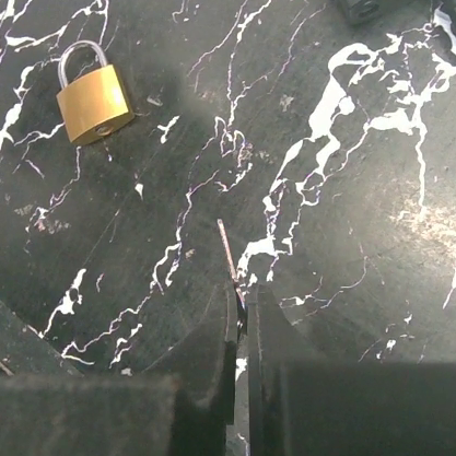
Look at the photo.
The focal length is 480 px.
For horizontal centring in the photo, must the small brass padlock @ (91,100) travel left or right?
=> Right.
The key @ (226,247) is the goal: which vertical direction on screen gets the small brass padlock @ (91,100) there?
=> Down.
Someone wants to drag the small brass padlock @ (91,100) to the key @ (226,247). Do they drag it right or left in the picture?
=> Right.
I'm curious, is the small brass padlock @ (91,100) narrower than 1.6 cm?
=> Nope.
